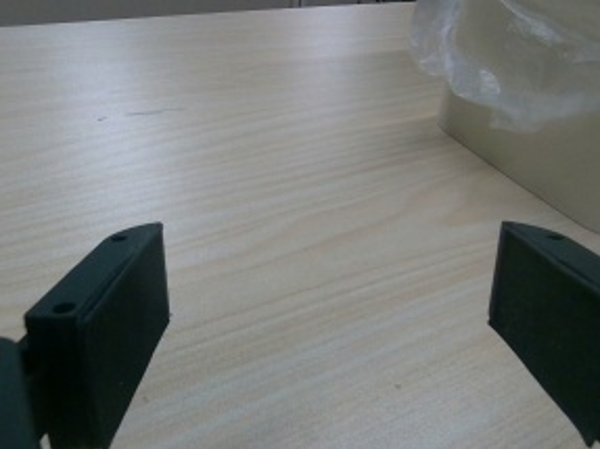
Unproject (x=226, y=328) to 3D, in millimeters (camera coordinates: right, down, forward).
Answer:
(-25, 35, 154)

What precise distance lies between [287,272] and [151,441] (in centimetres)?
7.6

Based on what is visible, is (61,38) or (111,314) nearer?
(111,314)

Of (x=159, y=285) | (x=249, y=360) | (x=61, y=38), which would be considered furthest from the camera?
(x=61, y=38)

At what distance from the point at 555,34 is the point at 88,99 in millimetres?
256

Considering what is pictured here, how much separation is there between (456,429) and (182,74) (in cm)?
28.3

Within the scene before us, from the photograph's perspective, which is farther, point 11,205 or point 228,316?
point 11,205

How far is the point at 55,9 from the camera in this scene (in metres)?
1.334

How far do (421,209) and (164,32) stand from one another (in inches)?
11.75

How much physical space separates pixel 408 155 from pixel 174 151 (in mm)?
128

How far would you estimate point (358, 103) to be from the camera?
0.991ft

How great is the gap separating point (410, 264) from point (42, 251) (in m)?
0.146

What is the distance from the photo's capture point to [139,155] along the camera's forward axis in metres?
0.233

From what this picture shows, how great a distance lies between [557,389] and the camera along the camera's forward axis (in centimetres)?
8.1

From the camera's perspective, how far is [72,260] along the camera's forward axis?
0.173 meters

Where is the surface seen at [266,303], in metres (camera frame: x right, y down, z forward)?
(-0.012, 0.029, 0.164)

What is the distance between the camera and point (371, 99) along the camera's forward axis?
0.309 meters

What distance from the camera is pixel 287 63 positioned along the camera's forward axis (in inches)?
13.83

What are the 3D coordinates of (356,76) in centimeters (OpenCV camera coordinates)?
(4.2, -11.2, 34.0)

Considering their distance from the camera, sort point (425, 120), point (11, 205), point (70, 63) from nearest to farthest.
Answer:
point (11, 205) < point (425, 120) < point (70, 63)

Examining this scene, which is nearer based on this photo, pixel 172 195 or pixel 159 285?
pixel 159 285

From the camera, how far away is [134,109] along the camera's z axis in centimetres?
27.3

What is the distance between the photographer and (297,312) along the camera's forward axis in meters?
0.161
